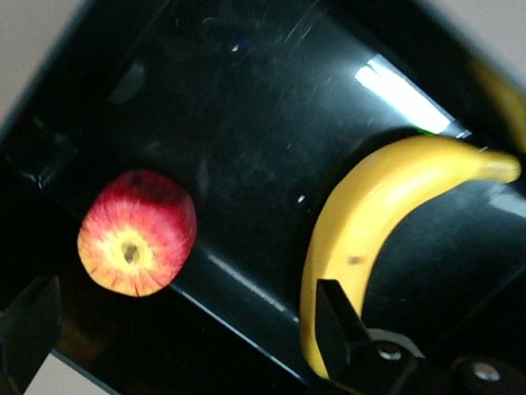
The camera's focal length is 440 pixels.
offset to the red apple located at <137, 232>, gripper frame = Left: 3.2 centimeters; up: 0.6 centimeters; forward: 7.4 centimeters.
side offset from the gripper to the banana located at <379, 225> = Right: 10.5 centimeters.
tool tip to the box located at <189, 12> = 17.6 centimeters.
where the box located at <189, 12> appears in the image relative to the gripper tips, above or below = Above.
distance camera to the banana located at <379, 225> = 25.1 centimeters.
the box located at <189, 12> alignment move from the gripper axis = Left: 0.6 centimeters; up: 13.2 centimeters.
